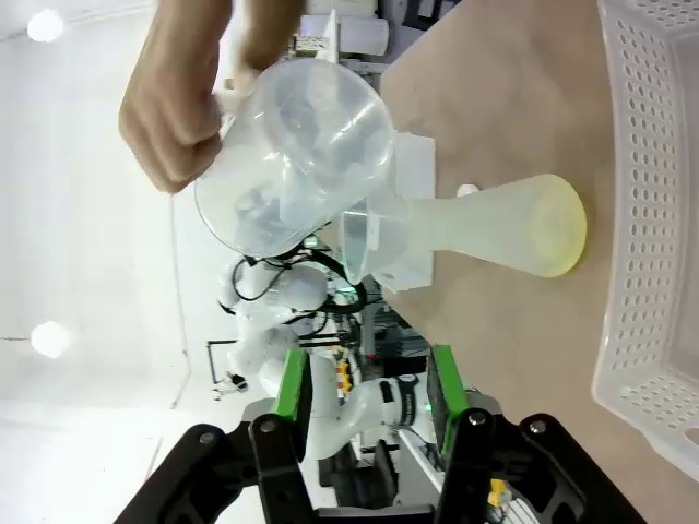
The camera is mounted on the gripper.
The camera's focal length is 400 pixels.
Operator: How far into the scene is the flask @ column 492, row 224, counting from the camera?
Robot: It's roughly 0.33 m from the lens.
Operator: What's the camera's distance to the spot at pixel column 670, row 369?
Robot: 0.23 m from the camera.
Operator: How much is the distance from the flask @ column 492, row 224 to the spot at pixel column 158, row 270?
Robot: Straight line: 5.13 m.
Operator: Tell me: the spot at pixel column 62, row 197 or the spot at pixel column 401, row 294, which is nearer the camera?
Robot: The spot at pixel column 401, row 294 sits closer.
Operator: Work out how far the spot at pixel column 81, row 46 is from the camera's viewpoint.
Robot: The camera is 3.88 m from the spot at pixel column 81, row 46.
